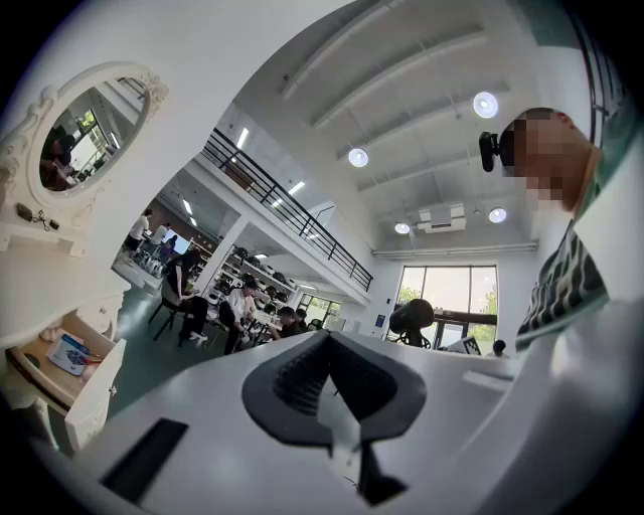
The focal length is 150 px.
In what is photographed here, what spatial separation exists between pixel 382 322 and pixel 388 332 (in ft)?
1.378

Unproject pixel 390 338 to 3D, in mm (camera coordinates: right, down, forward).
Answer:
(2268, 2887, 4664)

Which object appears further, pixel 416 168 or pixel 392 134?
pixel 416 168

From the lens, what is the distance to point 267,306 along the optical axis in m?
3.625

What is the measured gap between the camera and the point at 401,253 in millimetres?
5701

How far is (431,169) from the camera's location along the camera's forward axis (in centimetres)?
365.8

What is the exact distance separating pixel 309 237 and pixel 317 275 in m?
1.199

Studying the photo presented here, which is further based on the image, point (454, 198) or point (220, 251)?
point (454, 198)

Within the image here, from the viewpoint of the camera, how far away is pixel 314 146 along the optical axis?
14.989ft

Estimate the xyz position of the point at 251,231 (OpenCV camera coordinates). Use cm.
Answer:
(-207.8, -66.6, 396.3)

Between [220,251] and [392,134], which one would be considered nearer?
[220,251]

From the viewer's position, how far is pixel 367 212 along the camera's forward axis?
20.217ft

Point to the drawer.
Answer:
(60, 357)

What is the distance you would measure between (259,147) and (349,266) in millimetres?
5942

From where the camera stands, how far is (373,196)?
18.169 feet

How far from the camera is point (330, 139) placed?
449.3 cm

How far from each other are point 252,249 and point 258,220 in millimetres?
2458

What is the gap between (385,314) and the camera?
5.186 meters
